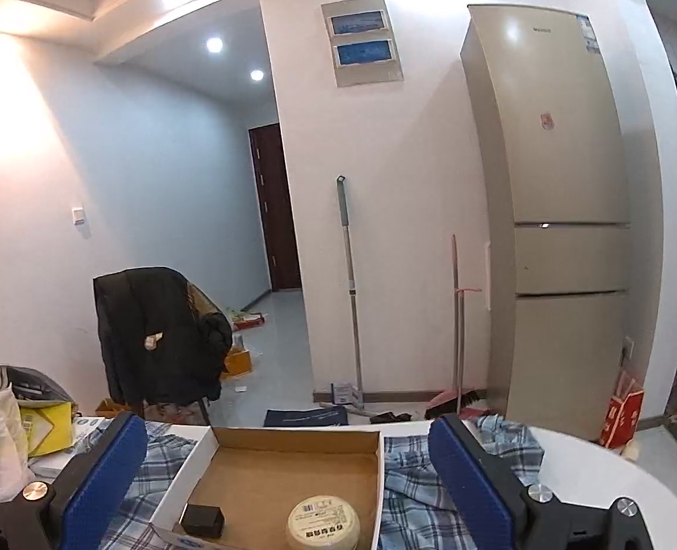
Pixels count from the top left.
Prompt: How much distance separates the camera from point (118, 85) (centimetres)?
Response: Around 204.0 centimetres.

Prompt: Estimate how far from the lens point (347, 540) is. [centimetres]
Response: Roughly 26.4 centimetres.

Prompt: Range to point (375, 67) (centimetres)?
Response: 153.9 centimetres.

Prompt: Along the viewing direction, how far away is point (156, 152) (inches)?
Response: Point (156, 152) sits about 99.9 inches away.

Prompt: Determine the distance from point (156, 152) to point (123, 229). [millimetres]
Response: 793 millimetres

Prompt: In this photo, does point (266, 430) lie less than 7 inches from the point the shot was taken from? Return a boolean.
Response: false

